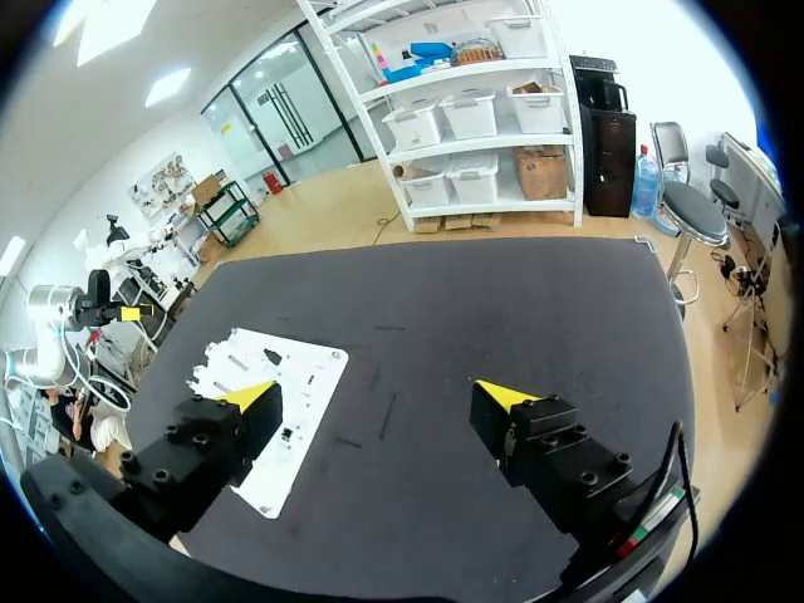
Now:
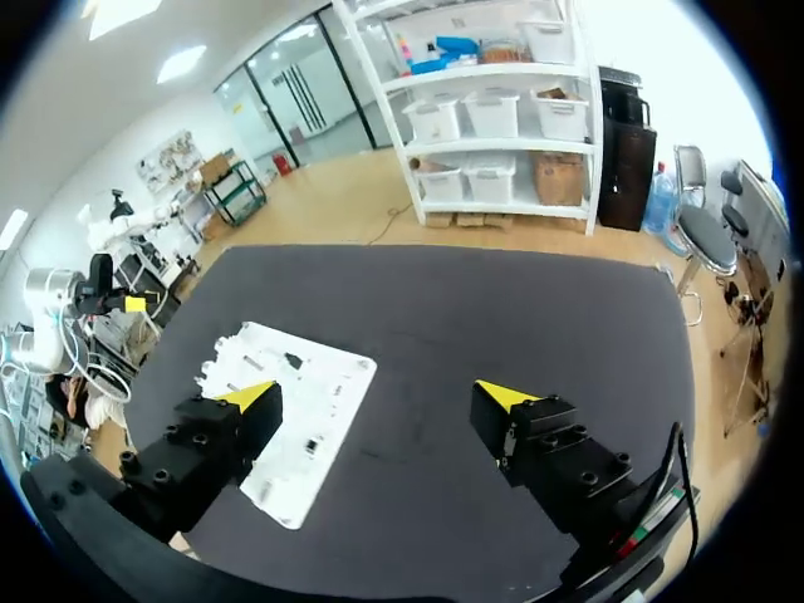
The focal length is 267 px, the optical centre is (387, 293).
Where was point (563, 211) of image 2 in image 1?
[549, 205]
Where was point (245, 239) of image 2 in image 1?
[239, 256]
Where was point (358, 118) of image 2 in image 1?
[344, 132]
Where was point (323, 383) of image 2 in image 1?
[299, 376]
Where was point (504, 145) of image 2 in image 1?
[483, 144]
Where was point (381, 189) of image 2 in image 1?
[369, 199]
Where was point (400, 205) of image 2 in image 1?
[389, 214]
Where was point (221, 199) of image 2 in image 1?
[215, 220]
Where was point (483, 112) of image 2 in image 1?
[460, 114]
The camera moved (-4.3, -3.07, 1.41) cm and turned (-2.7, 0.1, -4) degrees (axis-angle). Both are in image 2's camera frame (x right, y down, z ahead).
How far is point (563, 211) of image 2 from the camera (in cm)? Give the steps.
Match in image 1: (549, 205)
Lens distortion: too large to triangulate
Depth by eye ~ 116.8 cm
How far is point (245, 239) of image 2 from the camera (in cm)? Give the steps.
Match in image 1: (239, 256)
Lens distortion: too large to triangulate
Depth by eye ~ 257.2 cm
